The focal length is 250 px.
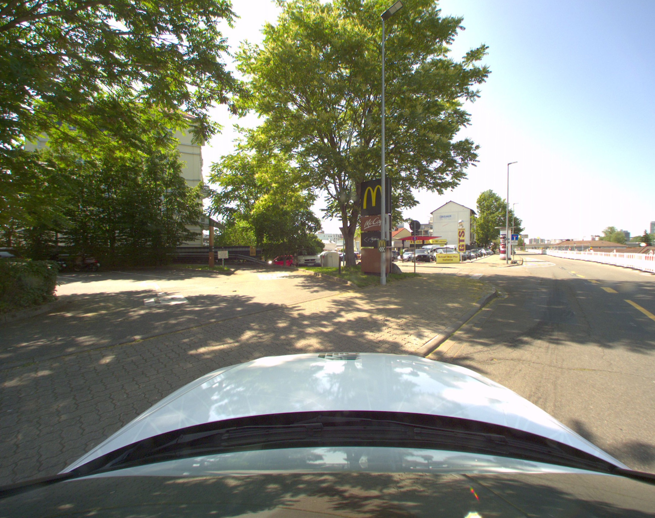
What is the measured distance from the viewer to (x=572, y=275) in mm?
13617

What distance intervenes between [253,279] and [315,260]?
8.53 meters

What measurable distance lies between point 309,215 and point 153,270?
11.8 metres

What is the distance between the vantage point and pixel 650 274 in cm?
1336

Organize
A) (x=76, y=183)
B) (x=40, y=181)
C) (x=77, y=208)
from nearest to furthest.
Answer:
(x=40, y=181) → (x=76, y=183) → (x=77, y=208)

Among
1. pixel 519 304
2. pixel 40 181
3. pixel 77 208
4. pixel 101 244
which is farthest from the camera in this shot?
pixel 101 244

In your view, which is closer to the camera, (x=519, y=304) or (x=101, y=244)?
(x=519, y=304)

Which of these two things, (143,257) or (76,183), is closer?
(76,183)

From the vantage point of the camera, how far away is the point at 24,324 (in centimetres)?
479

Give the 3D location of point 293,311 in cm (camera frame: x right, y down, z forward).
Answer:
(-78, 120, 586)

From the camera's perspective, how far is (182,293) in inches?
331

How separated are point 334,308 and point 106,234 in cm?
1845

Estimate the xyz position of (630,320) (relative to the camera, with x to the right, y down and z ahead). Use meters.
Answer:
(6.27, 1.26, 5.06)

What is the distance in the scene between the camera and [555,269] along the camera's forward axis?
18.1 meters

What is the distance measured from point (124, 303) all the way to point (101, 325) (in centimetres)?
243

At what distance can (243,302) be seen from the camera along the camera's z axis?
6724 millimetres

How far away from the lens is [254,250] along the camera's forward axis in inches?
863

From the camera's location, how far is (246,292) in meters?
8.34

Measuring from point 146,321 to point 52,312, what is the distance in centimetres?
293

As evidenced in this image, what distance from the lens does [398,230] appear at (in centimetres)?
6963

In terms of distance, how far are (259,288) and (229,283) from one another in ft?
8.05

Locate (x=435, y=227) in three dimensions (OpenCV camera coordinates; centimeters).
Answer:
(3216, -941, 7435)
